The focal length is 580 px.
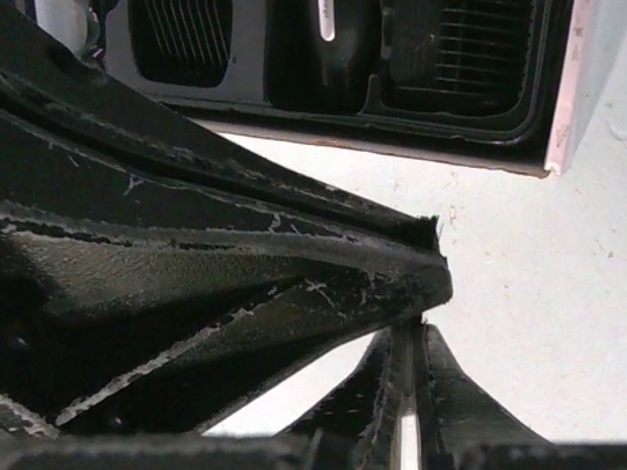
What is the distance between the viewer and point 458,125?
211mm

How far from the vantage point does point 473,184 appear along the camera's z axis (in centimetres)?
26.4

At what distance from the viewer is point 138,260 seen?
10.4 cm

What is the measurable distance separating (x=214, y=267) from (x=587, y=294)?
20.0 centimetres

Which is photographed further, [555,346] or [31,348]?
[555,346]

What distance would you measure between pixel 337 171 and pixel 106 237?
8.57 inches

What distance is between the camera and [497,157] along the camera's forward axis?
0.20 meters

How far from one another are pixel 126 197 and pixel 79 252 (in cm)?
1.5

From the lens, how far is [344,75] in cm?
24.2

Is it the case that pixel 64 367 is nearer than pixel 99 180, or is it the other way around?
pixel 99 180

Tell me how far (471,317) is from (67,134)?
22.2 centimetres

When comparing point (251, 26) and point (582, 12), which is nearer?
point (582, 12)

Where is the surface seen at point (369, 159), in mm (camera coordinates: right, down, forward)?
(28, -37, 288)

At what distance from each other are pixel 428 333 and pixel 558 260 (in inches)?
5.83

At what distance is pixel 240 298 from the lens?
11.4 cm

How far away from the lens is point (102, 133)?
99mm

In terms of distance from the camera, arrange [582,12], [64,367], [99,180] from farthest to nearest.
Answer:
1. [582,12]
2. [64,367]
3. [99,180]

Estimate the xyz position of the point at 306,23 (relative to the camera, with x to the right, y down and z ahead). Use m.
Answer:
(-0.002, -0.085, 0.244)

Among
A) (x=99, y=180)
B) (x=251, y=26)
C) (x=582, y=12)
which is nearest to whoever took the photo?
(x=99, y=180)

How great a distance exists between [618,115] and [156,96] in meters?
0.20

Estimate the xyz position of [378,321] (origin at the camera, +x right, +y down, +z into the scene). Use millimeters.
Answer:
(14, 19, 126)

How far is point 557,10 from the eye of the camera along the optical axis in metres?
0.18

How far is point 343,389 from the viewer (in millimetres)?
98
